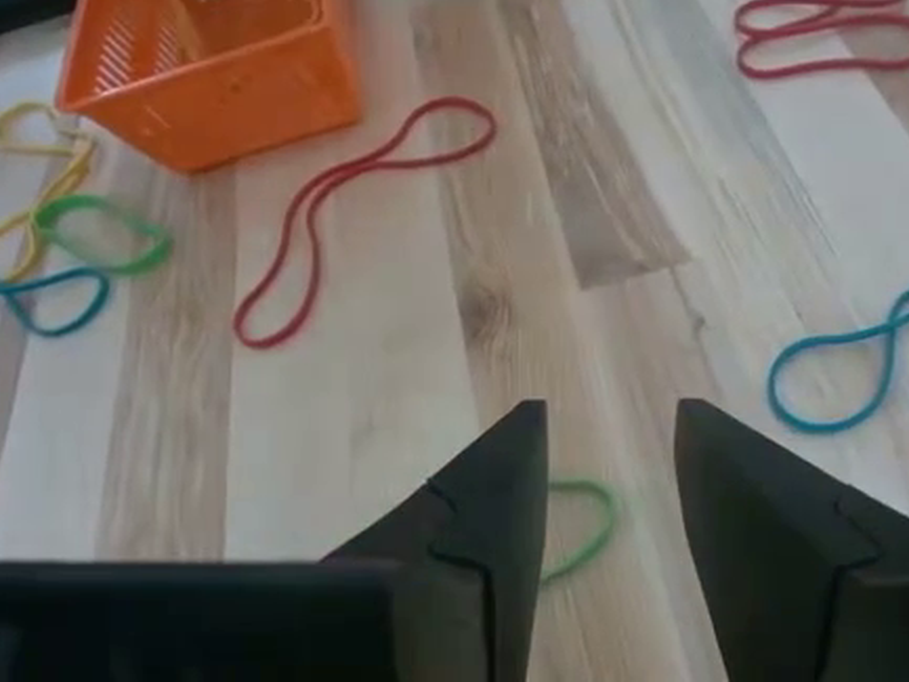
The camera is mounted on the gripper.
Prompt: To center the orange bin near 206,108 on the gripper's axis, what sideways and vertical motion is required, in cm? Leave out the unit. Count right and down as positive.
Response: (-14.8, -3.6)

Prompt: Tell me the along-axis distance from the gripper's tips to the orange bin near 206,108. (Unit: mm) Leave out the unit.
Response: 185

